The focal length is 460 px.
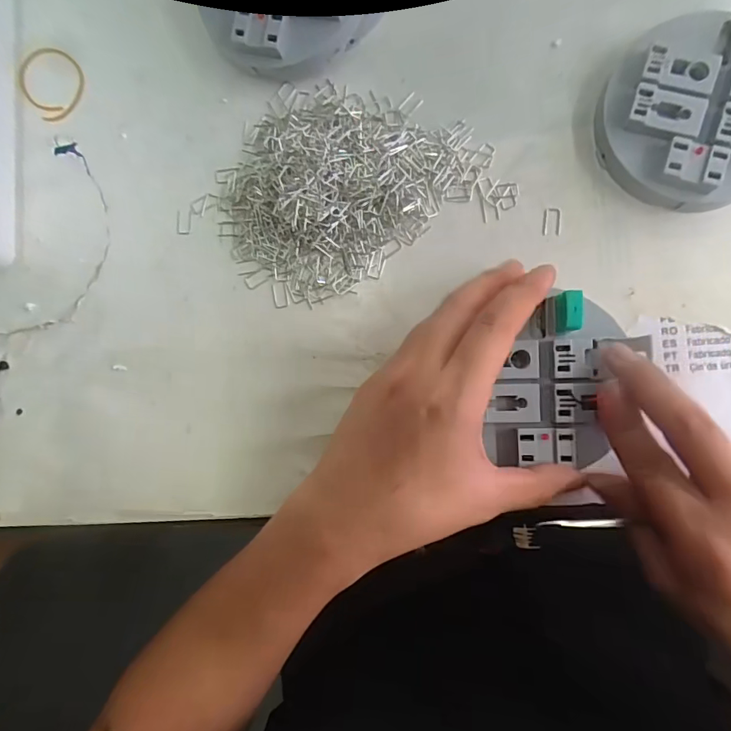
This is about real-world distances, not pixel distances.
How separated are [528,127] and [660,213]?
0.09 metres

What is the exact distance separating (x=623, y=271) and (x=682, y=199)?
0.05 metres

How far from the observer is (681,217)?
0.894 feet

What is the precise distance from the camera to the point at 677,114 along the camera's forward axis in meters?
0.26

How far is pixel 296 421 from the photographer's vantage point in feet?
0.93

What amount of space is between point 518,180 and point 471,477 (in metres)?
0.18

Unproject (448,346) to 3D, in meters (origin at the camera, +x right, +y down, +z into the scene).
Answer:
(0.038, -0.009, 0.217)

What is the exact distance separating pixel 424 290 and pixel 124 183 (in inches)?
8.09

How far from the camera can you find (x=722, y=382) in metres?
0.27

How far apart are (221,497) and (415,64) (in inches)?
11.45

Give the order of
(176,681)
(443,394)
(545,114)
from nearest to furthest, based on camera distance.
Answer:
(443,394) → (176,681) → (545,114)

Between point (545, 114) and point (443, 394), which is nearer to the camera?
point (443, 394)

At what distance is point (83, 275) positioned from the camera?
29.3 cm

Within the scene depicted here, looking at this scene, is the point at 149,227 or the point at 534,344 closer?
the point at 534,344

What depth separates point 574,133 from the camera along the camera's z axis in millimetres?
280

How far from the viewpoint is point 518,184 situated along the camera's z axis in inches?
11.04

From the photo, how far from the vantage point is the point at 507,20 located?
286mm

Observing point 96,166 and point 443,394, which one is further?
point 96,166

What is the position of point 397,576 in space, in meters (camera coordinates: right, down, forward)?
(0.024, 0.166, 0.361)

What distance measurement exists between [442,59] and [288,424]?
24.2 centimetres

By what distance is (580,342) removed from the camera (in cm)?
25.4

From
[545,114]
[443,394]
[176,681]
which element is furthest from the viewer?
[545,114]

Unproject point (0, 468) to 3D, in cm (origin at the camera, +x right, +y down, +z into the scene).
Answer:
(-23.8, 6.8, 29.3)
